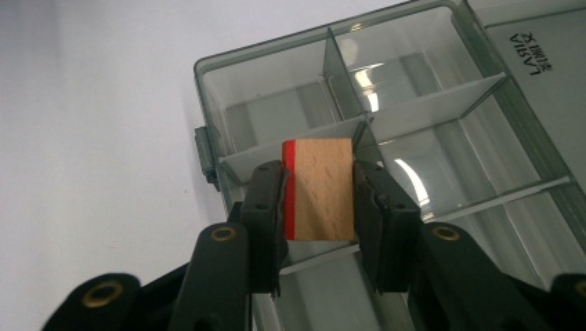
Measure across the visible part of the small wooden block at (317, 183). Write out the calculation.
Real size ≈ 3.0 cm
Edges: (316, 139), (319, 238)
Apparent size = sqrt((319 - 316)^2 + (238 - 139)^2) = 99 px
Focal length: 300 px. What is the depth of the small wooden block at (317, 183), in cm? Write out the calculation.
Distance = focal length * real size / apparent size = 300 * 3.0 / 99 = 9.1 cm
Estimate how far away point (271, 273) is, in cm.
7.3
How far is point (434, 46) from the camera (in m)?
0.174
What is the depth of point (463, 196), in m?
0.154
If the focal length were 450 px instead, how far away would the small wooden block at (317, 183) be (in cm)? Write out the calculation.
Distance = focal length * real size / apparent size = 450 * 3.0 / 99 = 13.6 cm
